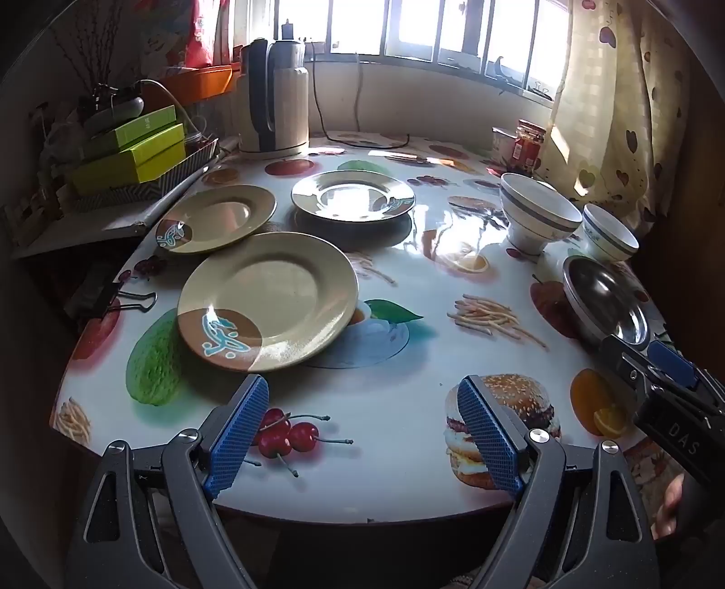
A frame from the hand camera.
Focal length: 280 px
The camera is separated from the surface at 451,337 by 20cm.
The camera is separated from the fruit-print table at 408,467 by 14cm.
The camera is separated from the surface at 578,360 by 19cm.
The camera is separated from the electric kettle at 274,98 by 37cm.
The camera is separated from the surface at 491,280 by 25cm.
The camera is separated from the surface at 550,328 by 21cm.
